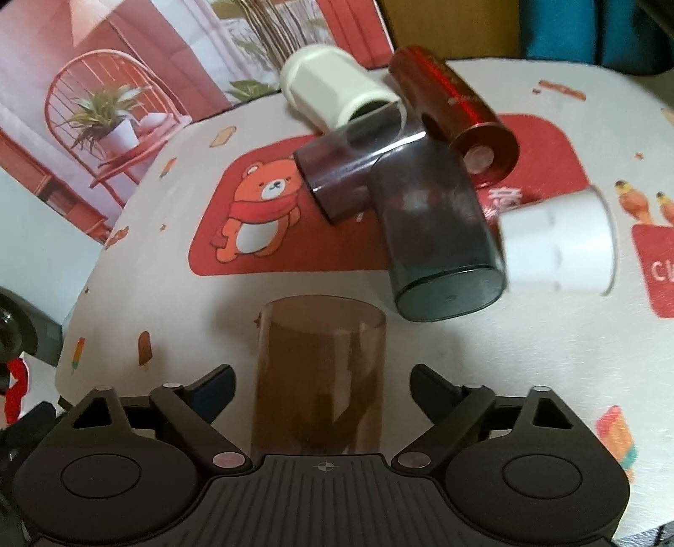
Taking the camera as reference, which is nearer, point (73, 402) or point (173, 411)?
point (173, 411)

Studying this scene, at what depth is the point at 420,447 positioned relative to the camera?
6.1 cm

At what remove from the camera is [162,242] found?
338 millimetres

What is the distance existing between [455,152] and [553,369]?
0.145 meters

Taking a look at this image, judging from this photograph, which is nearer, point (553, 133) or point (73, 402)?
point (553, 133)

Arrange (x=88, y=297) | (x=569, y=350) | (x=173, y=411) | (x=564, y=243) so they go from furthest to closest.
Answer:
(x=88, y=297) → (x=569, y=350) → (x=564, y=243) → (x=173, y=411)

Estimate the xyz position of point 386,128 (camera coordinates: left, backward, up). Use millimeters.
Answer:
(-41, -195, 116)

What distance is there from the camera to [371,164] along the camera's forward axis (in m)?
0.198

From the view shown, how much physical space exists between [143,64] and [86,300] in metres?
0.534

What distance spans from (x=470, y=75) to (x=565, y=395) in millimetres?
355

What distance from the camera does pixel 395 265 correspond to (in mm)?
163

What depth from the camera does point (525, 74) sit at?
0.255 metres

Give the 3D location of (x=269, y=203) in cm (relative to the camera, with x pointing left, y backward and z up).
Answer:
(5.6, -29.3, 8.7)

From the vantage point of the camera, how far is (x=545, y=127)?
0.215 m

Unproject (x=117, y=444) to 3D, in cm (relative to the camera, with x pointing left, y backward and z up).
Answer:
(4.7, -5.3, -3.4)

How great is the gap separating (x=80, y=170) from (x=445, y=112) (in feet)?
3.370

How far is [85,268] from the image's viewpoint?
103.0cm

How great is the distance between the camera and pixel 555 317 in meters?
0.156

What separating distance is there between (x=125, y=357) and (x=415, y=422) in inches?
11.32

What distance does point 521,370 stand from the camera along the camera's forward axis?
154mm

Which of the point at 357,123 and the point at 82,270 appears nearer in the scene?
the point at 357,123

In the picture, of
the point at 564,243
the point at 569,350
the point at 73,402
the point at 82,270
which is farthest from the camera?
the point at 82,270

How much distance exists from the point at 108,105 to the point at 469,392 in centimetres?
89.7
